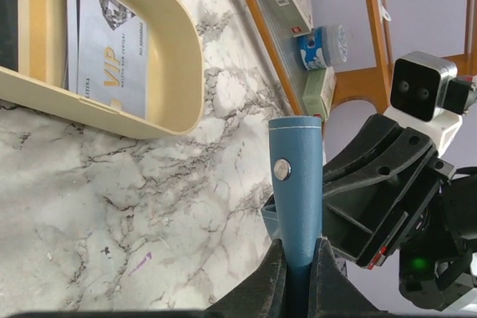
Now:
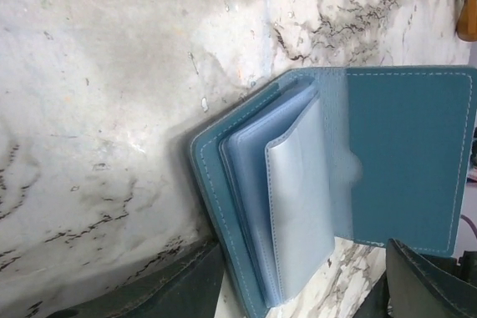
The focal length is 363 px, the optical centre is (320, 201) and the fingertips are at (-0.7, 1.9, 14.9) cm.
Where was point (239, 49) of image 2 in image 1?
[74, 216]
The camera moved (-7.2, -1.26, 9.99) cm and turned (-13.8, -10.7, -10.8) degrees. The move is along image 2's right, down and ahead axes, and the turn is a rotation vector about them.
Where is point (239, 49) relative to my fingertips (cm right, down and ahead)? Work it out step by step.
In image 1: (74, 216)
Lens distortion: small
Without the rotation = (74, 216) rotated by (13.8, 10.7, 10.8) degrees = (166, 93)
Parallax in x = 166 - 239 = -73 px
Pixels from centre = 166 - 320 = -154 px
Depth = (focal length * move right - pixels from centre * move ahead) / parallax = (363 * (-7.2) - (-154) * 9.99) / (-73) = (-2613.6 - (-1538.46)) / (-73) = -1075.14 / (-73) = 14.7 cm
Right of the camera = (x - centre x) * depth / focal length = (239 - 320) * 14.7 / 363 = -3.3 cm
Down from the camera = (y - centre y) * depth / focal length = (49 - 201) * 14.7 / 363 = -6.2 cm
Offset = (right, down, depth) - fingertips = (-3.3, -6.2, 14.7) - (-0.7, 1.9, 14.9) = (-2.6, -8.1, -0.2) cm
Between the fingers? no
